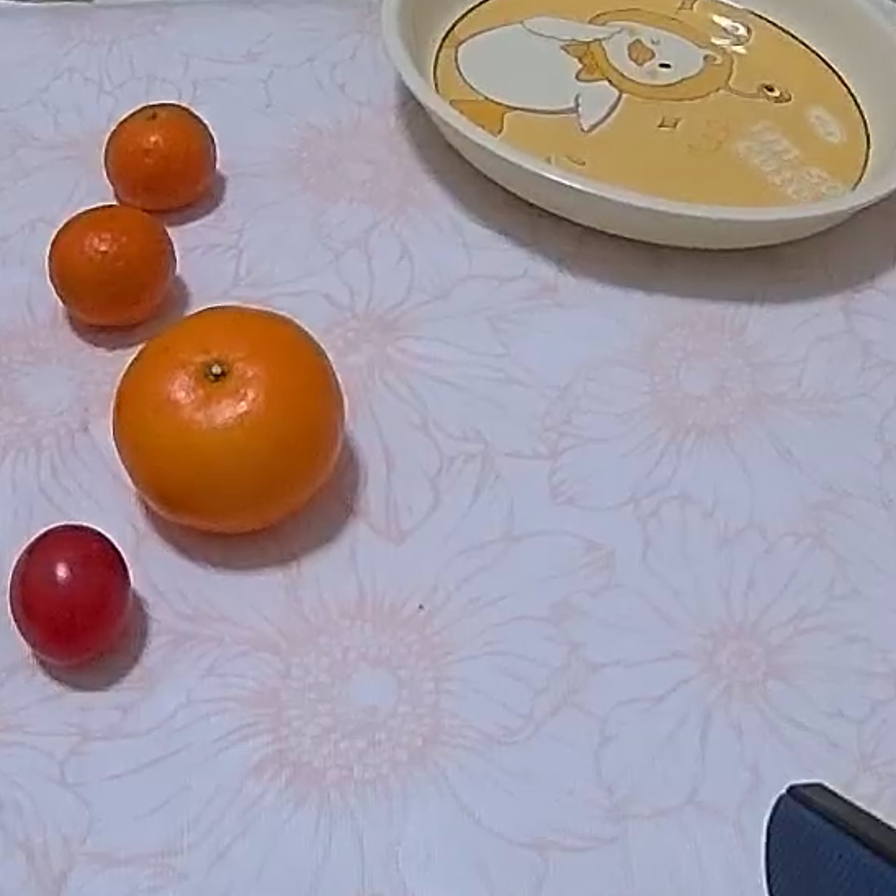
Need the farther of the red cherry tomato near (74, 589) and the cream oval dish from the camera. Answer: the cream oval dish
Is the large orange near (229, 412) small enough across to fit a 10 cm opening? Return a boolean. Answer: true
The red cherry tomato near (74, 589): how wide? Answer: about 2.9 cm
